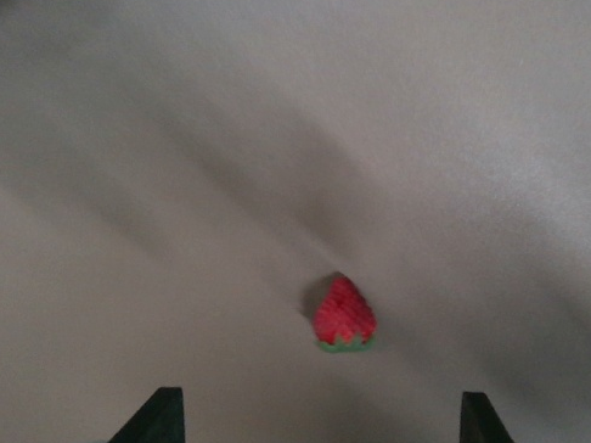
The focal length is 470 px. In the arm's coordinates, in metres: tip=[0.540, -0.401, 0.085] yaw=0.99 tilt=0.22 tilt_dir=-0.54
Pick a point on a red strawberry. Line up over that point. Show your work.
Red strawberry: pixel (344, 320)
Going straight down, the gripper lands at: (329, 329)
Gap right in the picture ≈ 0.007 m
Gap up in the picture ≈ 0.004 m
Picture right, in the arm's axes = (cos(yaw), sin(yaw)) = (cos(0.99), sin(0.99)) = (0.549, 0.836)
Picture up, in the arm's axes = (-sin(yaw), cos(yaw)) = (-0.836, 0.549)
Move = gap right × picture right + gap up × picture up = 0.007 × (0.549, 0.836) + 0.004 × (-0.836, 0.549) = (0.000, 0.008) m
Goal = tip + move = (0.540, -0.401) + (0.000, 0.008) = (0.540, -0.393) m
Distance to move = √(0.000² + 0.008²) = 0.008 m
Lined up already (within 0.02 m)? 0.008 < 0.02, so yes
